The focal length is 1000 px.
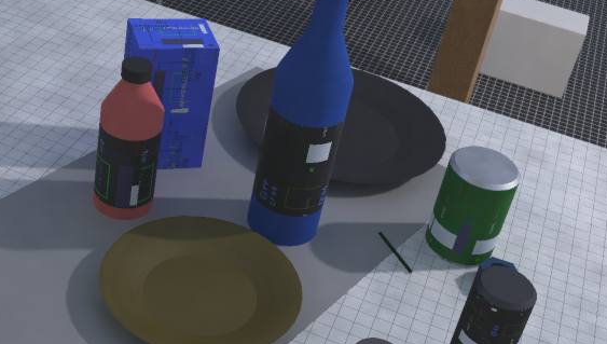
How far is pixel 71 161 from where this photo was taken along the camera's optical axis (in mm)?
1089

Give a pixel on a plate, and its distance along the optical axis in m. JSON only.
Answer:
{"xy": [201, 287], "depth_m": 0.961}

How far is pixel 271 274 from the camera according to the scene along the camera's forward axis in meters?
0.983

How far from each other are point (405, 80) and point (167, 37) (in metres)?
1.901

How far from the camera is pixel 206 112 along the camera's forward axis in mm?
1077

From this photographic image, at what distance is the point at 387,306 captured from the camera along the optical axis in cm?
99.7

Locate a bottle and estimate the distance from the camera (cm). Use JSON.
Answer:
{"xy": [305, 119], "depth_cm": 94.8}

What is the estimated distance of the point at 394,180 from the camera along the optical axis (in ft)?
3.727

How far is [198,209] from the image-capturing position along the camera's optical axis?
3.482 feet

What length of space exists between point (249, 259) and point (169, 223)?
0.089 m

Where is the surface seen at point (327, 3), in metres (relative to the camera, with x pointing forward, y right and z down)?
(0.904, 0.022, -0.153)

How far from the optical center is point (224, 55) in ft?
4.386

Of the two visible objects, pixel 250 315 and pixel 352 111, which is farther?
pixel 352 111

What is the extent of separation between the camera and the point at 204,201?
3.527 feet

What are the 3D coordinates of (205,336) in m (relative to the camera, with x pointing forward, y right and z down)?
(0.909, -0.089, 0.150)

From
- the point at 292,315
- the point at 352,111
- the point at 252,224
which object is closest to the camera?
the point at 292,315

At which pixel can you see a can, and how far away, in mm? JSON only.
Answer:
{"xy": [486, 333], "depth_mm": 847}

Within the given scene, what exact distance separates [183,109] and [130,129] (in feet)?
0.380

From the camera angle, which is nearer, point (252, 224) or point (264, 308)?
point (264, 308)

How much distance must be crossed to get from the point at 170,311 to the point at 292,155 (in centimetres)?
19.0
